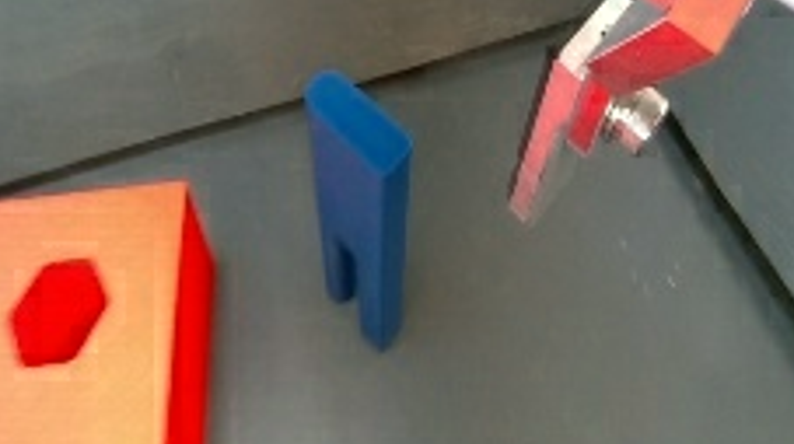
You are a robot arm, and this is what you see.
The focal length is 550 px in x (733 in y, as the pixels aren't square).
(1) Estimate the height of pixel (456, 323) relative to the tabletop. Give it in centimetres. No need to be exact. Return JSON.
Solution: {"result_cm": 0}
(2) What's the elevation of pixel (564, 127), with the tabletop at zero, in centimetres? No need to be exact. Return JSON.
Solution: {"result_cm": 15}
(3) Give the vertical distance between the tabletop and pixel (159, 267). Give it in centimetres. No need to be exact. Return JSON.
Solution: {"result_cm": 5}
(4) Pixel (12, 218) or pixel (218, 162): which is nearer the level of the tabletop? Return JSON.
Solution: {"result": "pixel (218, 162)"}
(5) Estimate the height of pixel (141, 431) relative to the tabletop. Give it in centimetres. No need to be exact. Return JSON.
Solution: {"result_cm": 5}
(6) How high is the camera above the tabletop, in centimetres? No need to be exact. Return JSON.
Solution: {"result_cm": 23}
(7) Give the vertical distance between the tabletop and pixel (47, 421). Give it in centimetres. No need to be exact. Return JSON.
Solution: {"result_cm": 5}
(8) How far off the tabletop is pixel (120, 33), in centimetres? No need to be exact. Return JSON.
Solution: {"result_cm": 4}
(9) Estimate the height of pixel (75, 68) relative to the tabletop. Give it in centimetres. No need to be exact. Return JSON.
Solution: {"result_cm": 3}
